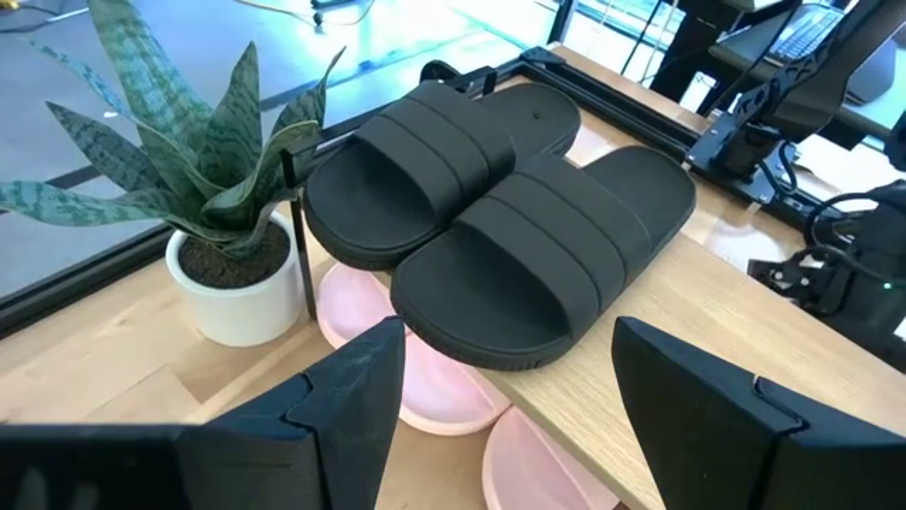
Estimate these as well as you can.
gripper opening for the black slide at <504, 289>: 9.1 cm
